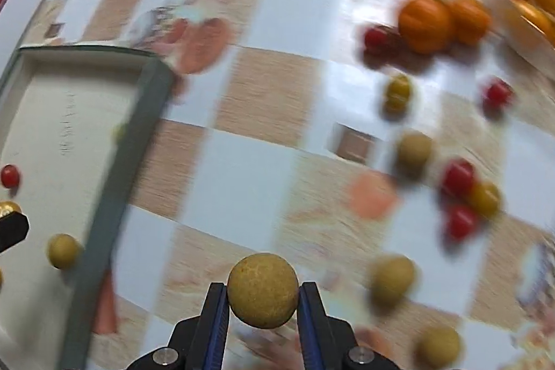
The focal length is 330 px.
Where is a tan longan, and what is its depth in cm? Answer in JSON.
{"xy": [261, 297], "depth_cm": 10.7}
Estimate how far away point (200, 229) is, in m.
0.21
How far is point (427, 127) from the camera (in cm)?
18.1
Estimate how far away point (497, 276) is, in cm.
15.9
